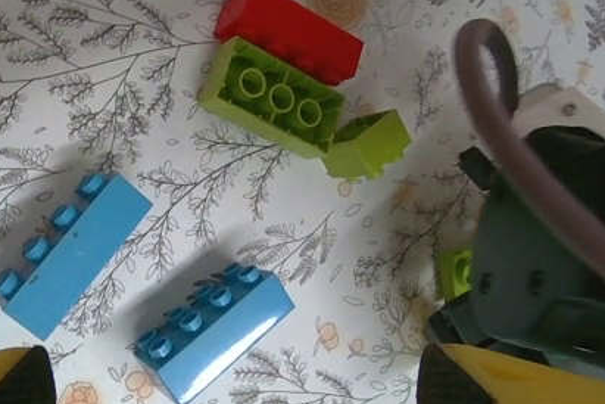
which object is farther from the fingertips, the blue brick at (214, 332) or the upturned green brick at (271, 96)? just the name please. the upturned green brick
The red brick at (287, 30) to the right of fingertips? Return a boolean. true
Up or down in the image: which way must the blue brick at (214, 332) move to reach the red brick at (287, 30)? up
